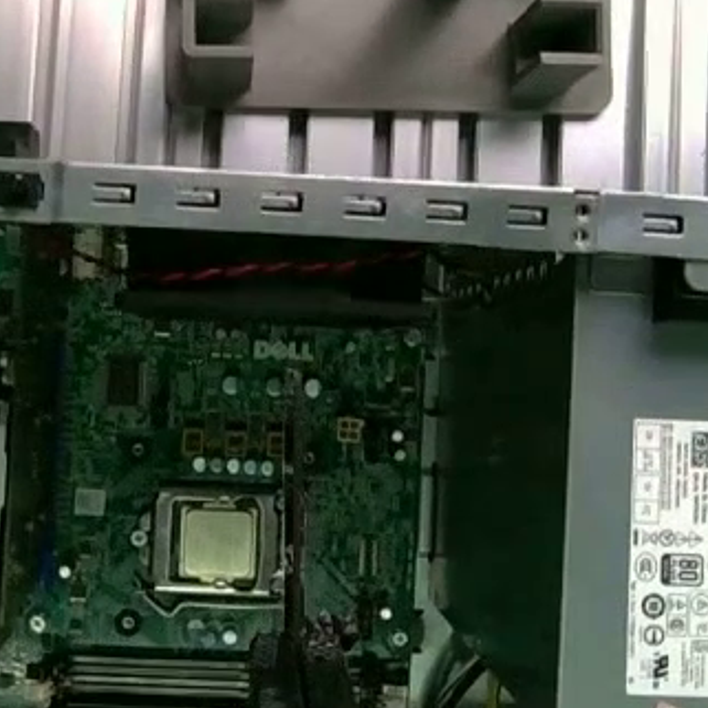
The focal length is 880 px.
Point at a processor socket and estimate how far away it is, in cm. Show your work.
Pixel: (212, 537)
Endpoints: (213, 595), (220, 489)
Apparent size = √((220 − 213)² + (595 − 489)²) = 106 px
True size ≈ 4.6 cm
Distance = focal length × true size / apparent size = 880 × 4.6 / 106 = 38.2 cm
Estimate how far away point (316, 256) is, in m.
0.241
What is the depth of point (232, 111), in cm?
40.1
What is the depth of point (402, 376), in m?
0.389
